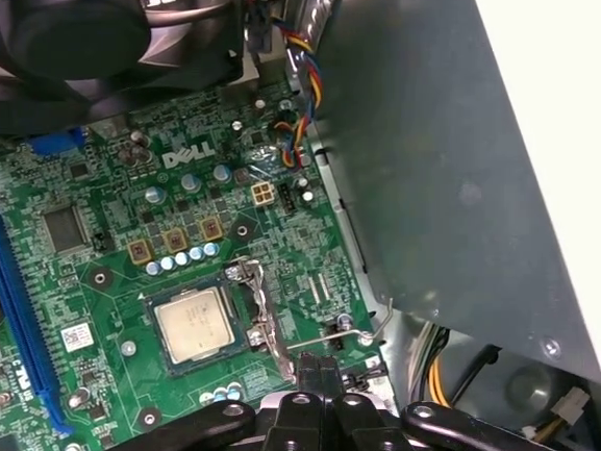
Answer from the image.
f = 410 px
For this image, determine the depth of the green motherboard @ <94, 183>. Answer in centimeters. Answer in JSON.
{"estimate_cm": 20.8}

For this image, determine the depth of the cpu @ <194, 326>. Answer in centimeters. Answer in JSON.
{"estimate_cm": 20.4}

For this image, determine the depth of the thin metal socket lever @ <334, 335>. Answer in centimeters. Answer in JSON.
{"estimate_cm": 21.6}

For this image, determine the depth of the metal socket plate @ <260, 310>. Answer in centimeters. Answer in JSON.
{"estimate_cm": 21.4}

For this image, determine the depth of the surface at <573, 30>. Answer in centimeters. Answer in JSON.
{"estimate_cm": 8.8}

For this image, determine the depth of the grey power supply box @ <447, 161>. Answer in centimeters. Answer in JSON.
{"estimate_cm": 11.7}

